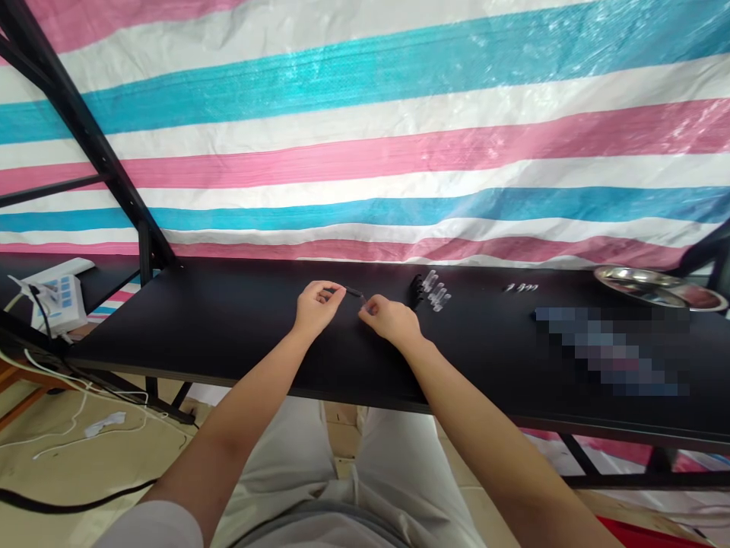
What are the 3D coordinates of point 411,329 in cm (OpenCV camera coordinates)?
(6.1, 10.7, 39.4)

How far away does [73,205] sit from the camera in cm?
40.3

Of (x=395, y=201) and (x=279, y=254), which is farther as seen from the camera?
(x=279, y=254)

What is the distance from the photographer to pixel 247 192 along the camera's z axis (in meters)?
0.415

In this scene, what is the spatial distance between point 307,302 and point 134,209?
1.657 ft

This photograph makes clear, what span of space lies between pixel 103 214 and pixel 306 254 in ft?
1.805

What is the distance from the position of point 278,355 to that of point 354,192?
0.394 m

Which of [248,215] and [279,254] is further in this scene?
[279,254]

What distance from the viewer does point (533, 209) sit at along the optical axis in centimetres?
54.8

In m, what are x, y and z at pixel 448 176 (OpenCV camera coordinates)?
(0.127, -0.217, 0.474)

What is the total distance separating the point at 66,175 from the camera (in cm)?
33.2

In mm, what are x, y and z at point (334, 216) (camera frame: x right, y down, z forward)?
(-66, -160, 510)

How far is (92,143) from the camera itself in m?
0.319

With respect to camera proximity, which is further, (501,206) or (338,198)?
(501,206)

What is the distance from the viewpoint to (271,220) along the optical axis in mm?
480

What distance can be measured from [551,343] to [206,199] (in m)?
0.729

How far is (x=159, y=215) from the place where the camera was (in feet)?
1.524

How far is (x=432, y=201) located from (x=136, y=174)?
0.597m

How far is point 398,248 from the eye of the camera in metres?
0.600

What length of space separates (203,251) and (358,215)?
1.385 ft

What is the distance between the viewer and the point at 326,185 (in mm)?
443
